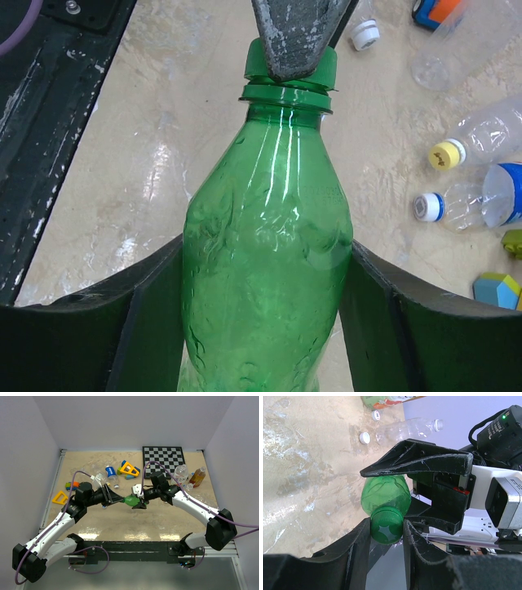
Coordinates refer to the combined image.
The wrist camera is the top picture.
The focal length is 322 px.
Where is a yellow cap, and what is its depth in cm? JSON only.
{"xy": [447, 155], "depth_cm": 32.9}
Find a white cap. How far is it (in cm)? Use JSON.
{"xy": [426, 206], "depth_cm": 33.0}
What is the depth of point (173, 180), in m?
0.31
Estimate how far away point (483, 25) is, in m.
0.33
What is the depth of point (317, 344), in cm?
10.6
